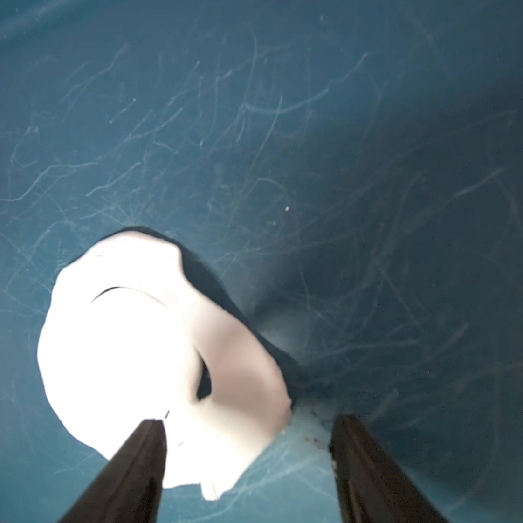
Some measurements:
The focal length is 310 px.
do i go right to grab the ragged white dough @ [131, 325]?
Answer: No
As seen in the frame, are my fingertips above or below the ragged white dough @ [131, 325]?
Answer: In the frame, the fingertips are below the ragged white dough @ [131, 325].
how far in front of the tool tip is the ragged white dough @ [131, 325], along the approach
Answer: About 3.8 centimetres, forward only.
